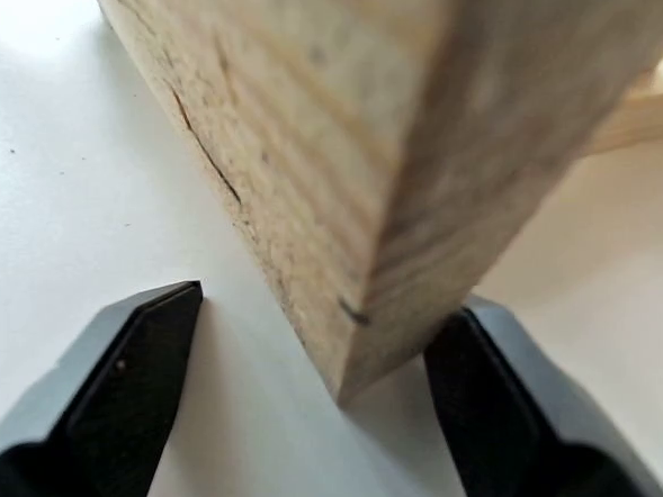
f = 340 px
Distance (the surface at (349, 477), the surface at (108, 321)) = 6.5cm.
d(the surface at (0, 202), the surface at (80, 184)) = 2.6cm.
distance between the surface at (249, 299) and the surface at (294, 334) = 1.7cm.
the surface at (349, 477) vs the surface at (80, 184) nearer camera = The surface at (349, 477).
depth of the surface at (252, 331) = 9.6cm.
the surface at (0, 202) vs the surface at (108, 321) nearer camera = The surface at (108, 321).
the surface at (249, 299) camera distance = 10.1cm.
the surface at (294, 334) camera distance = 9.6cm.
